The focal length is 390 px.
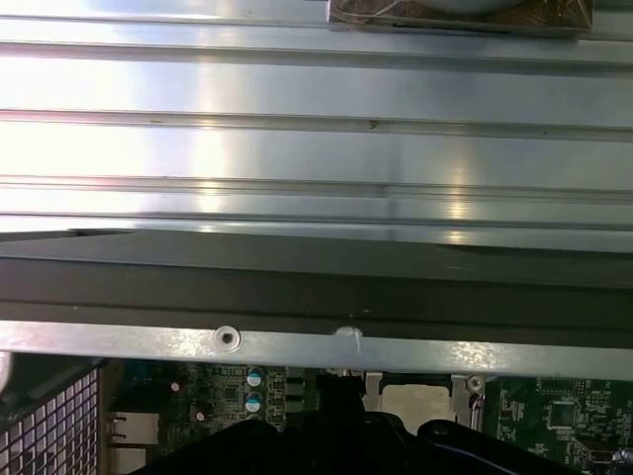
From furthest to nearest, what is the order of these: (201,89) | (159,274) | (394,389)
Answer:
(201,89) > (394,389) > (159,274)

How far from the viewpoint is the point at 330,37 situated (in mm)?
244

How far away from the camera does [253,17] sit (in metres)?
0.24

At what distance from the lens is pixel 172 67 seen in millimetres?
243

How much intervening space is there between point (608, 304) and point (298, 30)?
0.761ft

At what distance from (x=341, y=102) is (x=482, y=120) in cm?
9.1

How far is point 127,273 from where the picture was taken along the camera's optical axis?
0.07 m

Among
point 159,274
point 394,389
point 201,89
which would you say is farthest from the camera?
point 201,89

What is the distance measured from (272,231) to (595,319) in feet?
0.65

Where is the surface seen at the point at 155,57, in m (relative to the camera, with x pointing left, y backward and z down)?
(0.100, -0.242, -0.115)

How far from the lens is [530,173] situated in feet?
0.83

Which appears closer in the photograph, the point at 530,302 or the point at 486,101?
the point at 530,302

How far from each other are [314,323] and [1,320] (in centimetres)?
6.0

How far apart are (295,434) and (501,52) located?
0.26m

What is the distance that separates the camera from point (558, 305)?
0.248 ft

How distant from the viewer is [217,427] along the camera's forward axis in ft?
0.76

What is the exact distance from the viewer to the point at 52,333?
0.07 meters

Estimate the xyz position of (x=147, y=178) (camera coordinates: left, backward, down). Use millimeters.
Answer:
(107, -248, -40)

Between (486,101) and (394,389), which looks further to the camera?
(486,101)

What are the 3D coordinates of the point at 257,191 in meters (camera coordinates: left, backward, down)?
(0.038, -0.252, -0.033)

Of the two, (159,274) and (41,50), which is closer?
(159,274)

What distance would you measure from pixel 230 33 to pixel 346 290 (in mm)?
226

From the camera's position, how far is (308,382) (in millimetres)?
228
